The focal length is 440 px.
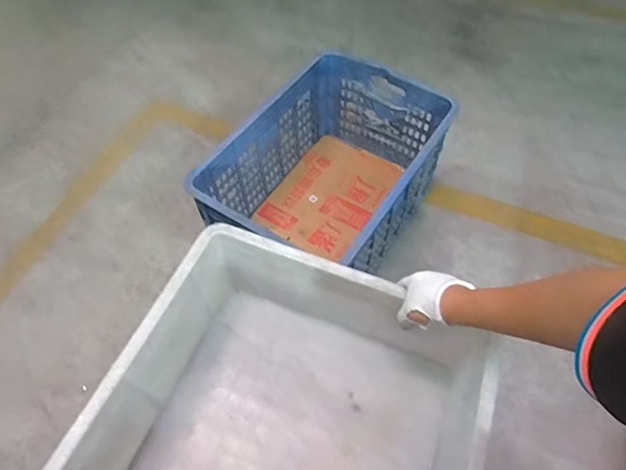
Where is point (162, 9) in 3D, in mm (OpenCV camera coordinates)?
(-669, -1004, 1967)

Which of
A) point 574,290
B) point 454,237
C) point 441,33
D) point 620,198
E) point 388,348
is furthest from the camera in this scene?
point 441,33

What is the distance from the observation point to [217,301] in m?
0.77

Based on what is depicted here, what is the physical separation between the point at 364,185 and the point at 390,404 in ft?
2.70

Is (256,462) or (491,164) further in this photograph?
(491,164)

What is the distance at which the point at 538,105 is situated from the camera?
170.5 centimetres

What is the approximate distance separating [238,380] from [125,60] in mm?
1639

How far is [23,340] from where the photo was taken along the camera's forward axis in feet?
3.81

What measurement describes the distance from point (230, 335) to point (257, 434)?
0.17 metres

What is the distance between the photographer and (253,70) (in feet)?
5.81

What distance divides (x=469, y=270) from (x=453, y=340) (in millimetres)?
641

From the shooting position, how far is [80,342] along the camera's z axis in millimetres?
1166

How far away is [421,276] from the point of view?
62.0 cm

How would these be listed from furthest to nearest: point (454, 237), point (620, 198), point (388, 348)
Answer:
point (620, 198)
point (454, 237)
point (388, 348)

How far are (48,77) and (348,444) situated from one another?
182.1 cm

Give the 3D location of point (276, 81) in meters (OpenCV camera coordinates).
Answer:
(-0.140, -0.592, 1.710)

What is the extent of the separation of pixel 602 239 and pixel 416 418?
3.228ft

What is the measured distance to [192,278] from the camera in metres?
0.65

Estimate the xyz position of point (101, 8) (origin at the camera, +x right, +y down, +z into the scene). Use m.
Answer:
(-0.910, -0.973, 1.901)

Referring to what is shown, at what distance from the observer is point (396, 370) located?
0.73 m

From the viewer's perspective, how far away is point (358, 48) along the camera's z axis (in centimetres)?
191.7

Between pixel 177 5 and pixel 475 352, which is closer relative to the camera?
pixel 475 352
